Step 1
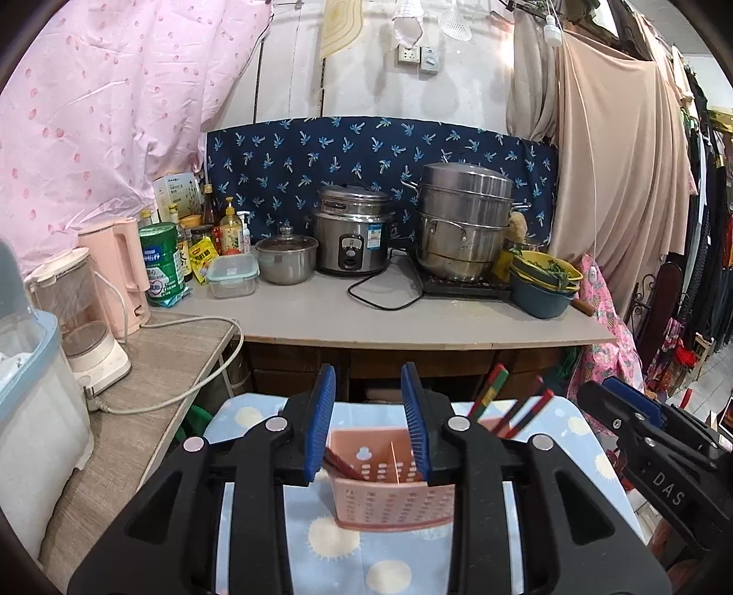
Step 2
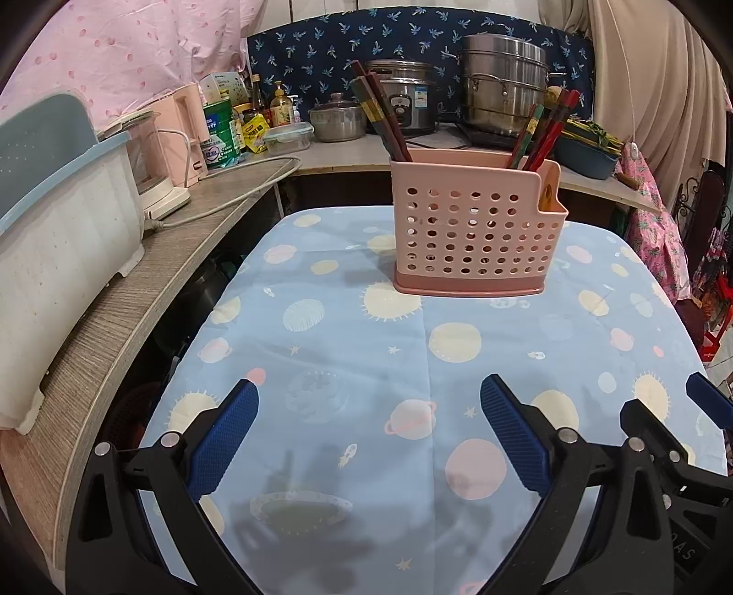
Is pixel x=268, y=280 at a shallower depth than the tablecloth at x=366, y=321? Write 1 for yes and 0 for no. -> 0
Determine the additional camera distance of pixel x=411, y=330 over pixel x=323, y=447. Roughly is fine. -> Approx. 8 centimeters.
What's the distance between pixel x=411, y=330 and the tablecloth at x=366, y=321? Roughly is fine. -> Approx. 5 centimeters.
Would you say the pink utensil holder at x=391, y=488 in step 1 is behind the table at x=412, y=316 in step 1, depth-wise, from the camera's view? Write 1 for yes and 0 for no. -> 0
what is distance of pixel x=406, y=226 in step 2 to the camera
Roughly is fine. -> Approx. 26 centimeters.
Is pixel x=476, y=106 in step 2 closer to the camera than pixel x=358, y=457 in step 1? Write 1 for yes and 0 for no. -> 0
